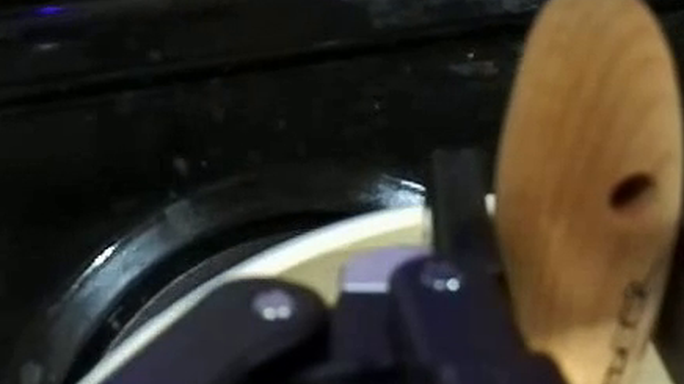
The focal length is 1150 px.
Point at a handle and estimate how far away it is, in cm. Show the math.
Location: (589, 162)
Edges: (496, 199), (680, 216)
Apparent size = √((680 - 496)² + (216 - 199)²) = 185 px
Physical size ≈ 2.3 cm
Distance = focal length · physical size / apparent size = 1150 · 2.3 / 185 = 14.3 cm
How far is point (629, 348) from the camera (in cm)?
15.3
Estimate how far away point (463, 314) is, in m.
0.118
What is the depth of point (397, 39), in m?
0.343
